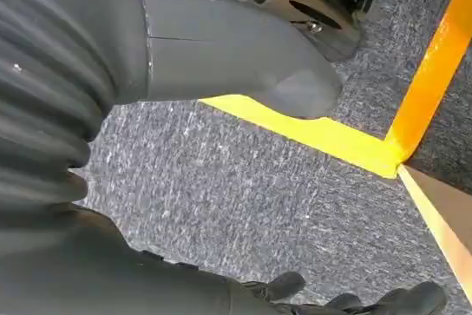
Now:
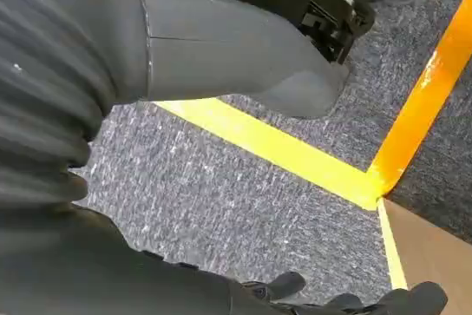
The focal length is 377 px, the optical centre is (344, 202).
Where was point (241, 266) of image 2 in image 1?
[264, 244]
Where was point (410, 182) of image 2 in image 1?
[430, 147]
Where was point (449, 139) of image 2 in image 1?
[467, 99]
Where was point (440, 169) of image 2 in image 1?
[459, 131]
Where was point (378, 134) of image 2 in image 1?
[394, 99]
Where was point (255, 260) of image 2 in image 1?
[277, 237]
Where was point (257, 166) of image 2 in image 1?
[272, 141]
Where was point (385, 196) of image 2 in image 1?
[405, 163]
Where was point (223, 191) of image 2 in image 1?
[240, 170]
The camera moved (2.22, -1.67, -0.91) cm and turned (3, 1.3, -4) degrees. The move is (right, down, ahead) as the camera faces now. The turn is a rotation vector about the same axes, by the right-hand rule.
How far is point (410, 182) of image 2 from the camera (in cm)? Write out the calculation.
Same point in image 1: (430, 147)
Lens distortion: small
With the camera's turn undone = (430, 147) rotated by (-3, -1.3, 4) degrees = (423, 173)
Disparity in x = 423 - 410 = 13 px
Pixels from centre = 423 - 344 = 79 px
Depth = (focal length * move right - pixels from centre * move ahead) / disparity = (377 * 2.22 - 79 * (-0.91)) / 13 = (836.94 - (-71.89)) / 13 = 908.83 / 13 = 69.9 cm
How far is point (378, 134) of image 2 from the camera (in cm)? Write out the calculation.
Same point in image 1: (394, 99)
Lens distortion: small
With the camera's turn undone = (394, 99) rotated by (-3, -1.3, 4) degrees = (391, 124)
Disparity in x = 391 - 378 = 13 px
Pixels from centre = 391 - 344 = 47 px
Depth = (focal length * move right - pixels from centre * move ahead) / disparity = (377 * 2.22 - 47 * (-0.91)) / 13 = (836.94 - (-42.77)) / 13 = 879.71 / 13 = 67.7 cm
